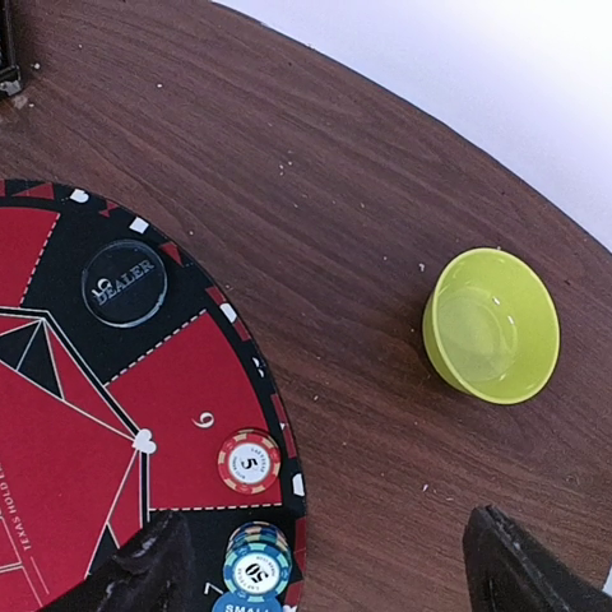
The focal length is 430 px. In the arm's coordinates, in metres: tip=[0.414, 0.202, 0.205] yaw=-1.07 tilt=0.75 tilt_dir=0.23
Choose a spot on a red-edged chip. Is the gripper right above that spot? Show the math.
Red-edged chip: at (249, 459)
Going straight down, the gripper lands at: (257, 473)
Gap right in the picture ≈ -0.005 m
Gap up in the picture ≈ 0.009 m
Picture right, in the arm's axes = (cos(yaw), sin(yaw)) = (cos(-1.07), sin(-1.07)) = (0.480, -0.877)
Picture up, in the arm's axes = (-sin(yaw), cos(yaw)) = (0.877, 0.480)
Move = gap right · picture right + gap up · picture up = -0.005 · (0.480, -0.877) + 0.009 · (0.877, 0.480) = (0.005, 0.009) m
New position = tip + move = (0.414, 0.202) + (0.005, 0.009) = (0.419, 0.211) m
Distance to move = √(0.005² + 0.009²) = 0.010 m
Lined up (within 0.02 m)? 0.010 < 0.02, so yes
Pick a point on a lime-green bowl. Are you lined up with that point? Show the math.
Lime-green bowl: at (490, 315)
Going straight down, the gripper lands at: (257, 473)
Gap right in the picture ≈ 0.182 m
Gap up in the picture ≈ 0.114 m
Picture right, in the arm's axes = (cos(yaw), sin(yaw)) = (cos(-1.07), sin(-1.07)) = (0.480, -0.877)
Picture up, in the arm's axes = (-sin(yaw), cos(yaw)) = (0.877, 0.480)
Move = gap right · picture right + gap up · picture up = 0.182 · (0.480, -0.877) + 0.114 · (0.877, 0.480) = (0.187, -0.105) m
New position = tip + move = (0.414, 0.202) + (0.187, -0.105) = (0.601, 0.097) m
Distance to move = √(0.187² + (-0.105)²) = 0.214 m
Lined up (within 0.02 m)? 0.214 ≥ 0.02, so no
